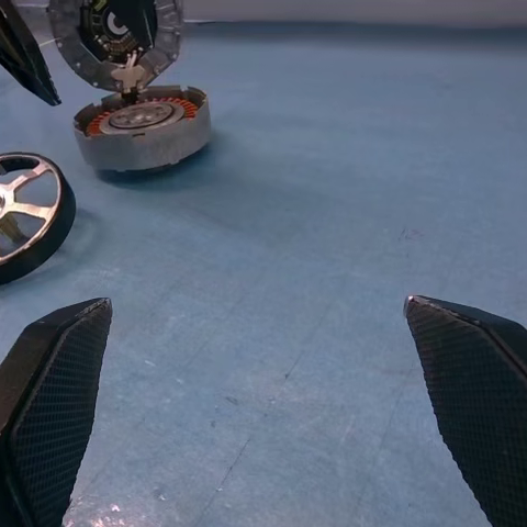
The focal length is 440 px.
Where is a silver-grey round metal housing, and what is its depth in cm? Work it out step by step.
Position in the image: (165, 143)
Edges: (77, 140), (210, 118)
Size in pixels = sqrt((210 - 77)**2 + (140 - 118)**2) = 135 px
Actual size ~ 9.1 cm
Distance = focal length * actual size / size in pixels = 440 * 9.1 / 135 = 29.7 cm
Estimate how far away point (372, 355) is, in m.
0.17
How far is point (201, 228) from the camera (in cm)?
24.4
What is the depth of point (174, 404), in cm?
16.3
